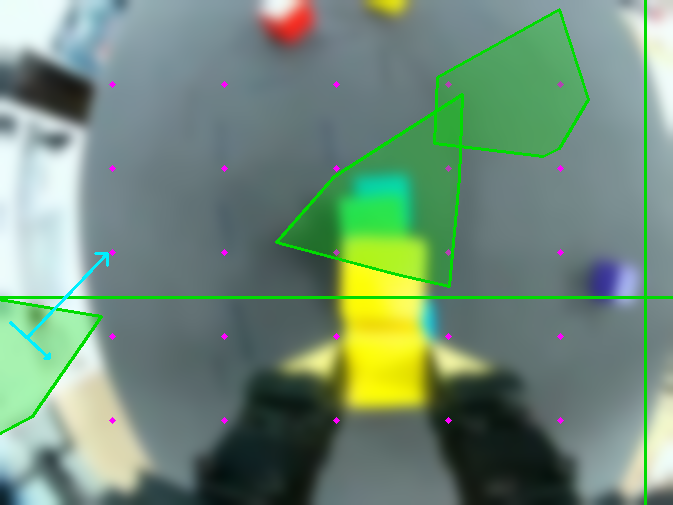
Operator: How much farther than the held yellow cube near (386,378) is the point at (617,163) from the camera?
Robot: about 56 mm
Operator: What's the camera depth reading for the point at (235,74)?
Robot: about 195 mm
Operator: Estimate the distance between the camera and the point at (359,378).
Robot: about 99 mm
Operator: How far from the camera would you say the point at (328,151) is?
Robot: about 189 mm
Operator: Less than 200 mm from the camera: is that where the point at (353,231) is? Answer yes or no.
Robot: yes
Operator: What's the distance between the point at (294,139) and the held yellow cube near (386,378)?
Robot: about 164 mm
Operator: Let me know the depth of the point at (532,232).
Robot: about 172 mm
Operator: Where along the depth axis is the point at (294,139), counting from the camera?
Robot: about 192 mm
